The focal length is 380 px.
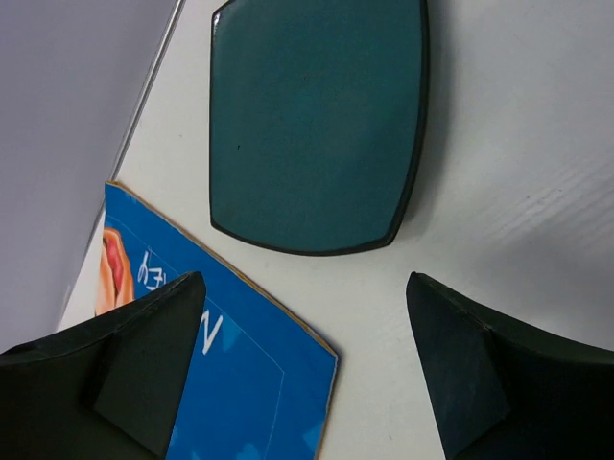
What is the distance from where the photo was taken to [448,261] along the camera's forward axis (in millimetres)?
192

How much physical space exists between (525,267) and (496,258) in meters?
0.013

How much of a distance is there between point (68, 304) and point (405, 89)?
0.719 m

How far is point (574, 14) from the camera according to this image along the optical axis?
0.154 m

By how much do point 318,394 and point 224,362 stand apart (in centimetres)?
11.1

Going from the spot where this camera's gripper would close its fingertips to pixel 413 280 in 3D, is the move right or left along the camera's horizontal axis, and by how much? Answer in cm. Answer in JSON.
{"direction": "right", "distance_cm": 4.1}

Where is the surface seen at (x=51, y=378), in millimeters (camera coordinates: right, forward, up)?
(-43, 63, -25)

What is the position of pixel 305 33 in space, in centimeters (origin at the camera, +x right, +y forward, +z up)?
(0.1, 24.2, 12.6)

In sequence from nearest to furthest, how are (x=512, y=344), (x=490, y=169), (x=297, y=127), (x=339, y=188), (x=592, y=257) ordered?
(x=512, y=344), (x=592, y=257), (x=490, y=169), (x=339, y=188), (x=297, y=127)

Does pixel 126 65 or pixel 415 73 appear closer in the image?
pixel 415 73

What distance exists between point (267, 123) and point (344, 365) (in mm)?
173

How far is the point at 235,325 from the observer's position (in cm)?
31.8

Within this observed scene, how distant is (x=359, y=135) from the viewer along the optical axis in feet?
0.690

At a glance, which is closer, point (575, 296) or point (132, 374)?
point (132, 374)

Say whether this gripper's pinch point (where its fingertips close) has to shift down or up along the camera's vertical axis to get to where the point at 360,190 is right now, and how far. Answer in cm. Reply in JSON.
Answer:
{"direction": "up", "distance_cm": 4.2}

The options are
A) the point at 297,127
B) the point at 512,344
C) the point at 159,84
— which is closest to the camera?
the point at 512,344

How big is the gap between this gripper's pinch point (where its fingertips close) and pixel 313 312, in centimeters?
11.4

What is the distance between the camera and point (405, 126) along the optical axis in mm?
188

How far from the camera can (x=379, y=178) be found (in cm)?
19.8

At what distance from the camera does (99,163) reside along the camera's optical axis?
20.20 inches

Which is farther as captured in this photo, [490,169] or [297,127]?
[297,127]

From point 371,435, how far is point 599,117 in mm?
200

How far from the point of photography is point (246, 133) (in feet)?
0.937

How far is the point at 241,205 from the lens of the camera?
0.282m

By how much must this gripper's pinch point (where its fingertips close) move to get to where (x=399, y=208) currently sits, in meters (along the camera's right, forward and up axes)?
(0.047, 0.038, 0.031)

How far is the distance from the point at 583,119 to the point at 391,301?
0.124m

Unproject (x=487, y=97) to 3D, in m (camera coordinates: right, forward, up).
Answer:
(0.087, 0.177, 0.062)
